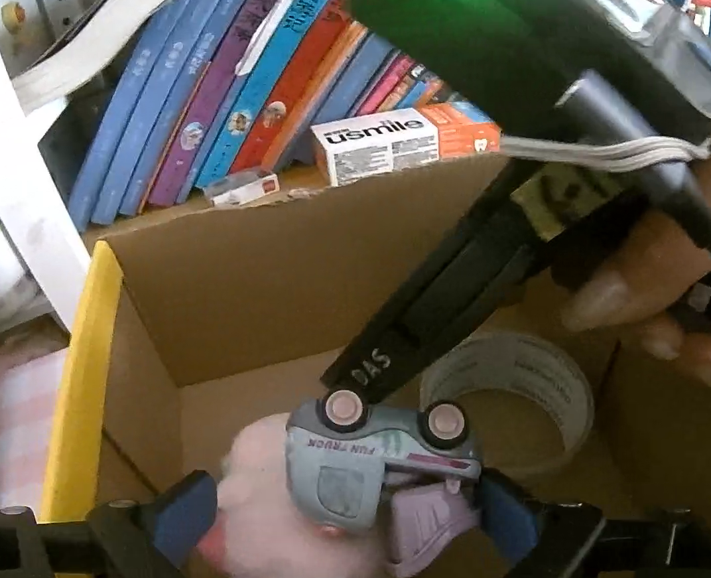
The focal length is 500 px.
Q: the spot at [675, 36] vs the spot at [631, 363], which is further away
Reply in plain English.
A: I think the spot at [631, 363].
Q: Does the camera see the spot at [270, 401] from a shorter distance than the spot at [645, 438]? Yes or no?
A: No.
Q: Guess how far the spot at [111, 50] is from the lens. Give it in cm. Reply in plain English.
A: Maybe 27.1 cm.
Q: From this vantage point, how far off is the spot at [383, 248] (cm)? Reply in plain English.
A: 26.5 cm from the camera.
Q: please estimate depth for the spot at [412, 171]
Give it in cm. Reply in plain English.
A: I'd say 24.2 cm.
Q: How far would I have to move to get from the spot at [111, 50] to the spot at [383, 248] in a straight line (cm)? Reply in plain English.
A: Roughly 22.2 cm.
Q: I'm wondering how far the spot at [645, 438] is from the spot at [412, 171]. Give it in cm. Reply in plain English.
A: Close to 17.2 cm.
